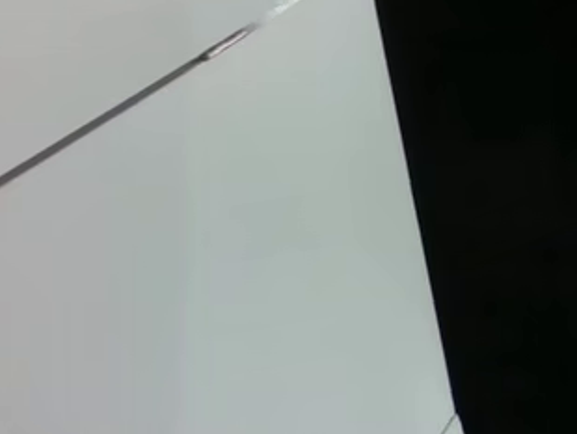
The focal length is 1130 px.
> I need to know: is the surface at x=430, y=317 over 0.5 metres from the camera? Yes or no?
Yes.
